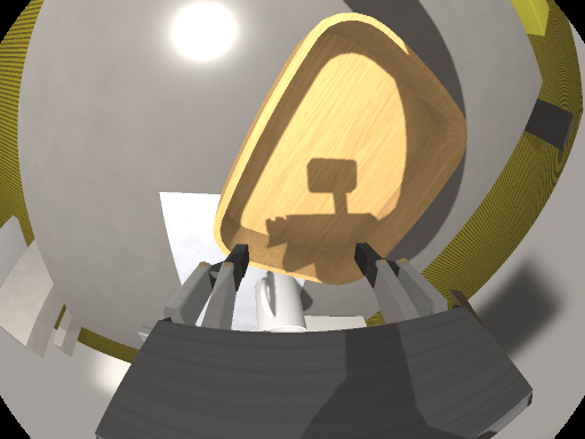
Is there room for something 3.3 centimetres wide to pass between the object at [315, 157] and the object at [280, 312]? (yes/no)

yes

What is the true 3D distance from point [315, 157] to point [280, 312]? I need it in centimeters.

22.3

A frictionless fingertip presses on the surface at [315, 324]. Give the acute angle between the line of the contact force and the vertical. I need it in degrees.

90

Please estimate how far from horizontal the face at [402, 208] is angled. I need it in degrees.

90

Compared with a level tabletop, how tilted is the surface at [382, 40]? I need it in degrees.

89

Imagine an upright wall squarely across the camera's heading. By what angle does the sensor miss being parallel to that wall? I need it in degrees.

53

